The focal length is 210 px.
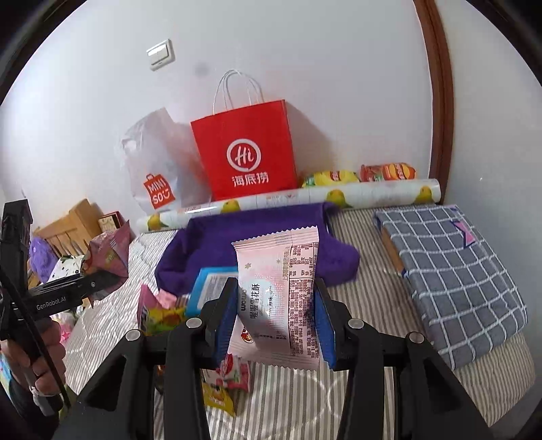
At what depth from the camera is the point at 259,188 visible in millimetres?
525

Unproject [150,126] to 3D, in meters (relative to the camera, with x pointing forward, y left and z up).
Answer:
(0.403, 0.310, 0.259)

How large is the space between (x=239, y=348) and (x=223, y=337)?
0.05 meters

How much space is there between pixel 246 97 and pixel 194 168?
0.24m

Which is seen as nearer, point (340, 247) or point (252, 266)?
point (252, 266)

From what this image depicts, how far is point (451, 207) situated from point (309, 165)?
0.41 meters

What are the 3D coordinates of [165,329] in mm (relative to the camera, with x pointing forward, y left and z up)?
(221, 142, -128)

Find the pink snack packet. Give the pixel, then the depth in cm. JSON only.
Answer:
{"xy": [281, 291], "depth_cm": 10.3}

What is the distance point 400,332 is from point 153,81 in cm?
83.5

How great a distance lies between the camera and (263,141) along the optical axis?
1.483 feet

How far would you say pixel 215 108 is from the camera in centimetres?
50.1

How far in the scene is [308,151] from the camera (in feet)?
1.86

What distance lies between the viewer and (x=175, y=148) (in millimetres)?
475

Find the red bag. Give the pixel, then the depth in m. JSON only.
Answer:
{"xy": [246, 152], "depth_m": 0.470}

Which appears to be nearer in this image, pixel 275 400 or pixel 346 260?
pixel 275 400

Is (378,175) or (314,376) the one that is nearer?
(314,376)

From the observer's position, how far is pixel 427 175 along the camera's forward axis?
55.4cm

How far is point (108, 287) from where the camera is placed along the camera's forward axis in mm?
155

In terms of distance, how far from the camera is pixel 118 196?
0.70 metres
